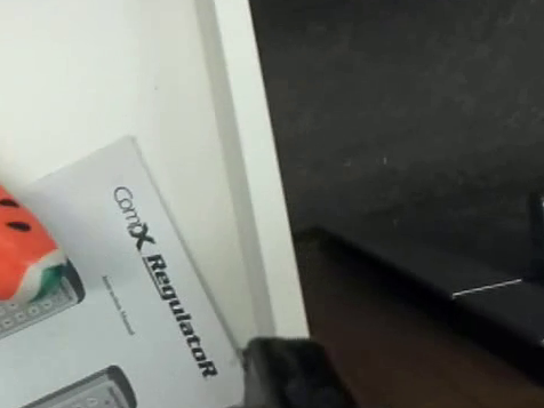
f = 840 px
Q: Compute the depth of the point at x=517, y=0 in camera coordinates. Reply in plain English.
A: The point at x=517, y=0 has a depth from the camera of 1.182 m.
Q: Compute the depth of the point at x=158, y=204 in camera coordinates. Reply in plain English.
A: The point at x=158, y=204 has a depth from the camera of 0.423 m.
Q: Compute the depth of the point at x=495, y=97 in camera coordinates. Reply in plain English.
A: The point at x=495, y=97 has a depth from the camera of 1.187 m.
Q: Compute the depth of the point at x=108, y=247 in camera coordinates. Reply in plain English.
A: The point at x=108, y=247 has a depth from the camera of 0.422 m.
Q: Compute the depth of the point at x=191, y=317 in camera coordinates. Reply in plain English.
A: The point at x=191, y=317 has a depth from the camera of 0.430 m.
Q: Compute the depth of the point at x=266, y=136 in camera coordinates. Reply in plain English.
A: The point at x=266, y=136 has a depth from the camera of 0.339 m.
